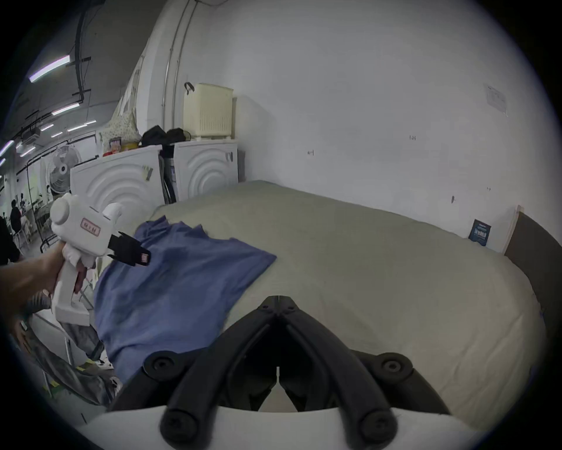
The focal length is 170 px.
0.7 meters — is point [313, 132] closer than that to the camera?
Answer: No
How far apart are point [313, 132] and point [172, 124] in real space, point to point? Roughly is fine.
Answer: 1.50 meters
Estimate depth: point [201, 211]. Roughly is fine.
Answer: 0.68 meters
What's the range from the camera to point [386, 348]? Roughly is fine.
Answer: 0.19 meters
